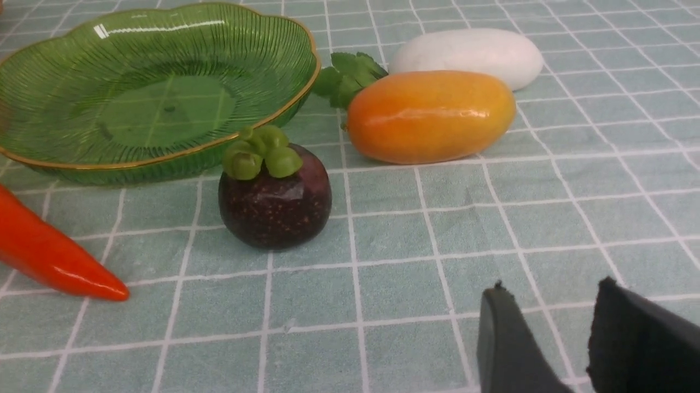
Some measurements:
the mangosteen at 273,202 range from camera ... 0.261 metres
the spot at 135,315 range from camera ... 0.258 metres
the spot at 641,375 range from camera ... 0.088 metres
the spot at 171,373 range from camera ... 0.234 metres
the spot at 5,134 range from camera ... 0.354 metres
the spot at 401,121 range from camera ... 0.319 metres
